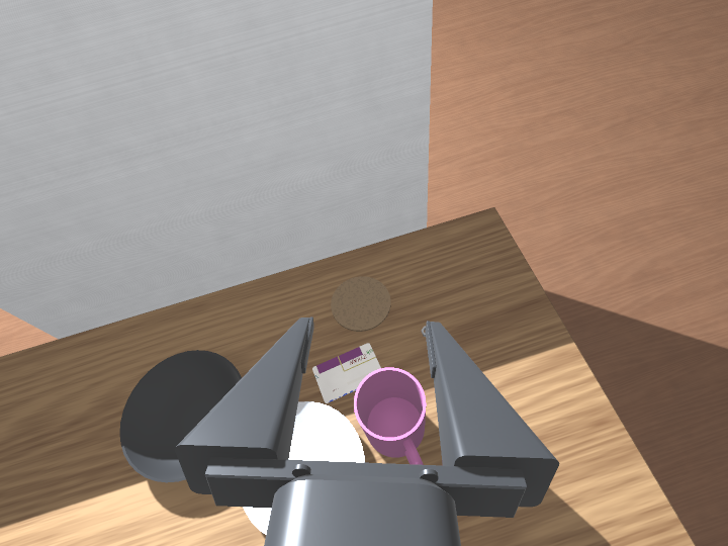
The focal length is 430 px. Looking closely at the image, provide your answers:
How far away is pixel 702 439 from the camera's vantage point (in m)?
1.04

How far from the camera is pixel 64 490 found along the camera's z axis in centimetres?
54.5

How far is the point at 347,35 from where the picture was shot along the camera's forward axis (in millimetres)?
729

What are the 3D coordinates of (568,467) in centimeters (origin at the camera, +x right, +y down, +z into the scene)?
(23.6, 22.4, 49.7)

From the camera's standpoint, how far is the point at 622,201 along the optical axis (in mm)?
1418

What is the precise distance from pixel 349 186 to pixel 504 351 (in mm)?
593

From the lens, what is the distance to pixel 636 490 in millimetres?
479

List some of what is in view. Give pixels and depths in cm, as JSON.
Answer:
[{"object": "mug", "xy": [391, 413], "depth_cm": 54.6}, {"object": "card", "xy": [345, 372], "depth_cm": 58.3}, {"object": "bowl", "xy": [172, 410], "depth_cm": 57.9}]

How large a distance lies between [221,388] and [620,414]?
1000mm

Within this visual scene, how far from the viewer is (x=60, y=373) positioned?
0.63 metres

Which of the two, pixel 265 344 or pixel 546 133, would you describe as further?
pixel 546 133

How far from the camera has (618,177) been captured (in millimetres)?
1470

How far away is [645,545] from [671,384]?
82.7 centimetres

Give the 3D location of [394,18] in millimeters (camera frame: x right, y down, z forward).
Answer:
(52, -429, 728)

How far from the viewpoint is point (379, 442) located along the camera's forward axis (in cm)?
44.5

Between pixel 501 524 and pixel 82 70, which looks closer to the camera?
pixel 501 524

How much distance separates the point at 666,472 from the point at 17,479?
126.2 cm

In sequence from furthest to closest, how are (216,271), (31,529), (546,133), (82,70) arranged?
(546,133), (216,271), (82,70), (31,529)
